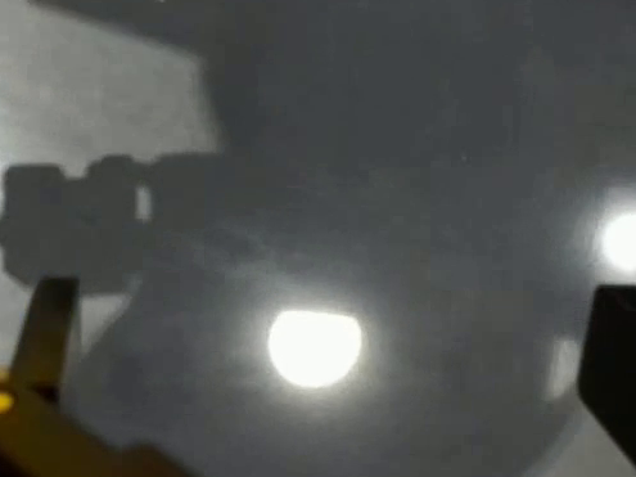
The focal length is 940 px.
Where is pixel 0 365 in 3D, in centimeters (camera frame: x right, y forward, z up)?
(-8.7, 25.1, -3.5)

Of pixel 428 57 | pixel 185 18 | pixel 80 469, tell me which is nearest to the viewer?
pixel 80 469

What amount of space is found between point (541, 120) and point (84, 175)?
0.132m

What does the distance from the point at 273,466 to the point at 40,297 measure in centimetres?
15.2

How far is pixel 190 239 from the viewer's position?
0.261 meters

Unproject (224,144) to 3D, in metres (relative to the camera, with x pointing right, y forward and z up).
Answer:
(-0.026, 0.259, 0.026)

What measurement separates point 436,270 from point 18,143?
125 mm

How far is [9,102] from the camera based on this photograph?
241 millimetres

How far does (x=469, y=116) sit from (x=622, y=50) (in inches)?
1.92

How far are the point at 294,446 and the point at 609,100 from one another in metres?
0.135

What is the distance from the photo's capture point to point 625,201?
11.62 inches

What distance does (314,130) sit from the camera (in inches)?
10.45

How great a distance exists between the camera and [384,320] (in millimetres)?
281

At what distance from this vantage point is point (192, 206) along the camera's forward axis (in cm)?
25.9

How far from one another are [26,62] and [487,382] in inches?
6.42

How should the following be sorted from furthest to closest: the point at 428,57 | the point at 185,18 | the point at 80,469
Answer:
1. the point at 428,57
2. the point at 185,18
3. the point at 80,469

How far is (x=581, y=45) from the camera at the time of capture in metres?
0.283

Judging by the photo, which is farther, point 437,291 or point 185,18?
point 437,291

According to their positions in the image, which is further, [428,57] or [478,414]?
[478,414]

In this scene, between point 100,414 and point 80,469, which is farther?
point 100,414

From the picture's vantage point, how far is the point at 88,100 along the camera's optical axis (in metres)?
0.246

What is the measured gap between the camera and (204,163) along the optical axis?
25.8 centimetres

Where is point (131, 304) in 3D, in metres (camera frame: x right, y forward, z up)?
(-0.052, 0.259, -0.018)
